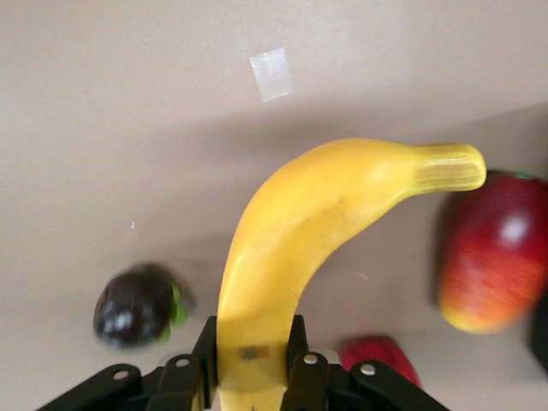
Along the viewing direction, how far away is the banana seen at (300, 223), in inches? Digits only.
4.9

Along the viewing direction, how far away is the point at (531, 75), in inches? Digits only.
8.5

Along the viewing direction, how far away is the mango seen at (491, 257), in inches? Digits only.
8.1

